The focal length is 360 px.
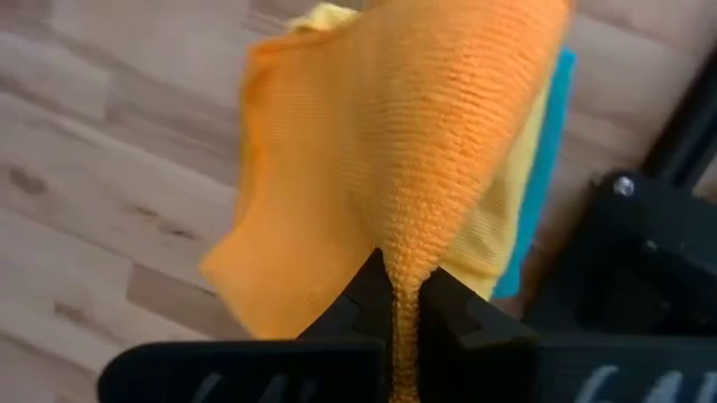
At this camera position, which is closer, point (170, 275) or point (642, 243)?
point (642, 243)

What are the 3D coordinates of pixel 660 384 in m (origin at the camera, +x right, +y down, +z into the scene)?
(0.030, 0.018, 0.036)

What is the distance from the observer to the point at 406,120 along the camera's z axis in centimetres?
9.4

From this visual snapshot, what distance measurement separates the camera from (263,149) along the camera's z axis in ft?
0.710

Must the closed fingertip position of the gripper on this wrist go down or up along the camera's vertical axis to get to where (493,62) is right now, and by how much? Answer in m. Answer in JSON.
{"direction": "up", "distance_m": 0.053}

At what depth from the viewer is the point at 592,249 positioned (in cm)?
21.2

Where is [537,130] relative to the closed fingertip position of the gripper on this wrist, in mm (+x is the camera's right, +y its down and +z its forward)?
(86, -59, 90)

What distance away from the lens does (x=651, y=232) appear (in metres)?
0.200

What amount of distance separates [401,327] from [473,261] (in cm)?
12.0

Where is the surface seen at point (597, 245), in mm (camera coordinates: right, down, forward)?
(137, 25, 210)

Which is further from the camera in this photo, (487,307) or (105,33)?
(105,33)

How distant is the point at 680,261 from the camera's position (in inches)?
7.69

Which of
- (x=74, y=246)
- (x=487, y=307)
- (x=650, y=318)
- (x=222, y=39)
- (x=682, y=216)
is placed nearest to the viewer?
(x=487, y=307)

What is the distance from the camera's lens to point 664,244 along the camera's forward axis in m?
0.200

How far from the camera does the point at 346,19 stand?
0.202 metres

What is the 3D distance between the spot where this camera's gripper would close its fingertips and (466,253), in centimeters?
9.0

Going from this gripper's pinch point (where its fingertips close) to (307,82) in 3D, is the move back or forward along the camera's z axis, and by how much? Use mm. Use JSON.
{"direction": "forward", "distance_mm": 87}

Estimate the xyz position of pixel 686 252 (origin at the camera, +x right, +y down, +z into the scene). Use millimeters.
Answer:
(179, 27, 198)

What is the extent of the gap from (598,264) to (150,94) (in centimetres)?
31.1

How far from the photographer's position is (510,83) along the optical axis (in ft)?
0.290

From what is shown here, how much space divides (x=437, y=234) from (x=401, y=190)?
1.4 centimetres

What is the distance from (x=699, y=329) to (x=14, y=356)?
511 mm

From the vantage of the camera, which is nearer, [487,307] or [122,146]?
[487,307]

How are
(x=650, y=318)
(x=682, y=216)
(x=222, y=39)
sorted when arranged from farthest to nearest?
1. (x=222, y=39)
2. (x=682, y=216)
3. (x=650, y=318)

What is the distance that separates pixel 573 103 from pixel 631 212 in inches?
2.76

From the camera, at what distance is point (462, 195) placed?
88mm

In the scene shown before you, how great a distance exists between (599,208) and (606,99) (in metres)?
0.064
